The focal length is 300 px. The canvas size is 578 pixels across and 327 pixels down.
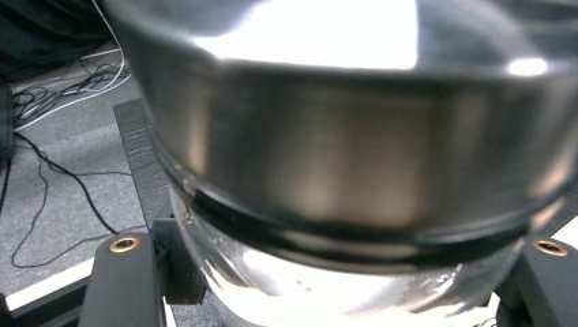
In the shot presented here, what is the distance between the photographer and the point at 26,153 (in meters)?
1.502

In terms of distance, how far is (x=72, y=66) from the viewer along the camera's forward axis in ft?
6.688

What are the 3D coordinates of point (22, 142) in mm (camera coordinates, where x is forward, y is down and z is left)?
(1563, -111, 1415)

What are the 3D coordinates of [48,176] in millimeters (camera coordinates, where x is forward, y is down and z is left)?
(1392, 64, 1138)

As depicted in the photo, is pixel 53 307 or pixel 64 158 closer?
pixel 53 307

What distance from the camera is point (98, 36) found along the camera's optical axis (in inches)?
77.70

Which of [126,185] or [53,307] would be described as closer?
[53,307]

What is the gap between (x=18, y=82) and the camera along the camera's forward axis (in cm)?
190.4

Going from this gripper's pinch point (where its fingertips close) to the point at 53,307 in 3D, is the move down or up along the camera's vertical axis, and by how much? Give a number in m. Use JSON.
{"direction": "down", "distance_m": 0.151}

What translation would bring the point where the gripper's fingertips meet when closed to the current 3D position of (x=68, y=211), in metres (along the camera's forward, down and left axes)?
(1.135, 0.202, 0.943)

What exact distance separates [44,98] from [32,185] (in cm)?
80.2

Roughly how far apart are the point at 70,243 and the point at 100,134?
67.4cm

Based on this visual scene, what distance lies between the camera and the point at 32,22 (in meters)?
1.749

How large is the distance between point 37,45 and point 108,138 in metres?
0.883

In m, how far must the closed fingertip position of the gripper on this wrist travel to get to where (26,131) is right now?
2.100

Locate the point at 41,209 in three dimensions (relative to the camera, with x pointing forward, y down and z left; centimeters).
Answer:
(125.9, 19.9, 105.8)

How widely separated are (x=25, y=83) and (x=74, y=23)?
526 millimetres

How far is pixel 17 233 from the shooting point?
1.176 m

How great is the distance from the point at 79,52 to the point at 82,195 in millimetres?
1218

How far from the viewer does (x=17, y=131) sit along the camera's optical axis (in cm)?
161.8

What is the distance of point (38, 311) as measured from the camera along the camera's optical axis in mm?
316

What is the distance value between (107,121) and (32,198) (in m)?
0.554

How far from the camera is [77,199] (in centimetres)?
129.3
